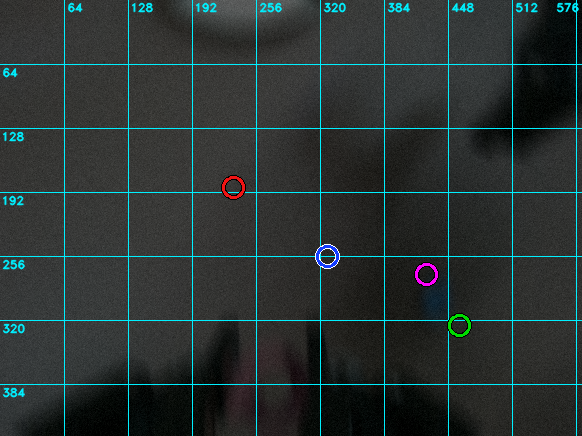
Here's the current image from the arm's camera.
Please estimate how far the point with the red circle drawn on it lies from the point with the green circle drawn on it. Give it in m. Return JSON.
{"estimate_m": 0.264}
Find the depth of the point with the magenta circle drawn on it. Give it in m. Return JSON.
{"estimate_m": 0.352}
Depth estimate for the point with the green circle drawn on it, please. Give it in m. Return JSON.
{"estimate_m": 0.353}
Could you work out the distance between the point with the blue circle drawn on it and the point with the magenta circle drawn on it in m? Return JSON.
{"estimate_m": 0.102}
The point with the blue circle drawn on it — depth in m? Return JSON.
{"estimate_m": 0.340}
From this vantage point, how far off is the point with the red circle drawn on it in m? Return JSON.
{"estimate_m": 0.333}
